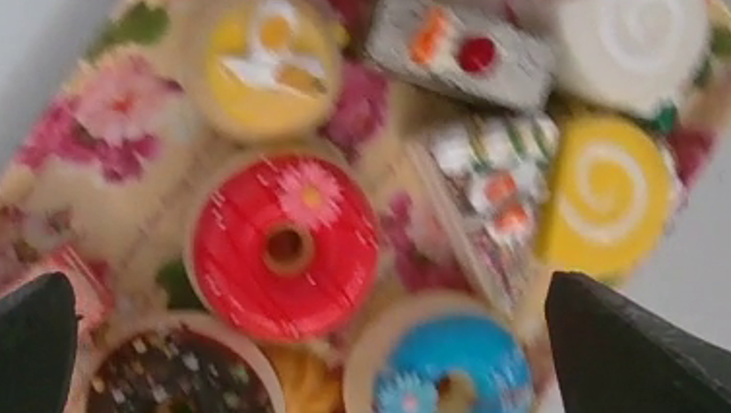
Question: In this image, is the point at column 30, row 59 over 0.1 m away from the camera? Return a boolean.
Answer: true

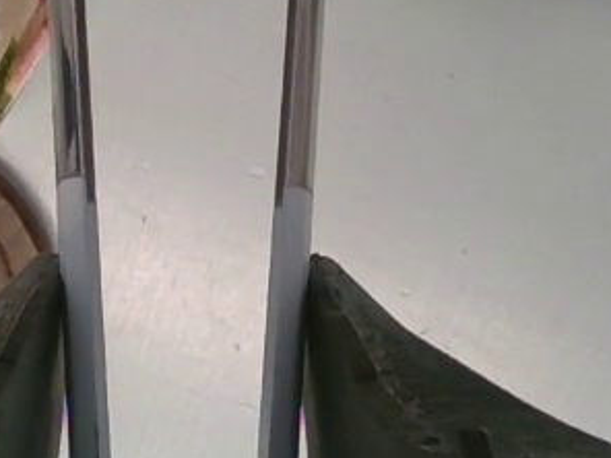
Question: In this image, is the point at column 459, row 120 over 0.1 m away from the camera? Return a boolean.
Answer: true

